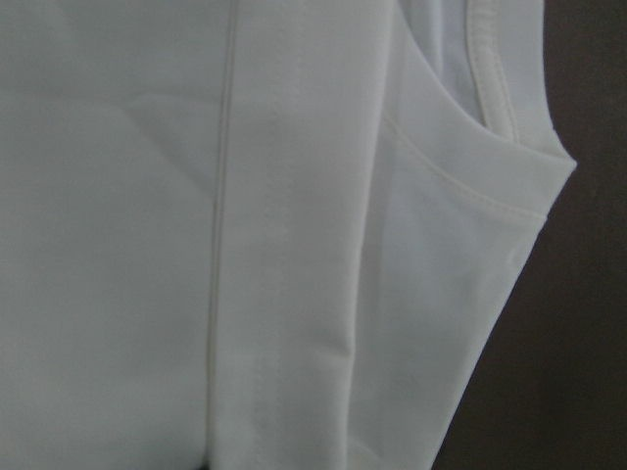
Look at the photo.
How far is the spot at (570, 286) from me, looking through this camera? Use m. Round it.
About 0.17 m
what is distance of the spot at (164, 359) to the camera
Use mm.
About 136 mm
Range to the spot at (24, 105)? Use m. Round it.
About 0.12 m
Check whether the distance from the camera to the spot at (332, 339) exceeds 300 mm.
No
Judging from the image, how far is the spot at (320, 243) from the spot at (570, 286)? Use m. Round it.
About 0.10 m
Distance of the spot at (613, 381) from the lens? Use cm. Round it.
About 18 cm
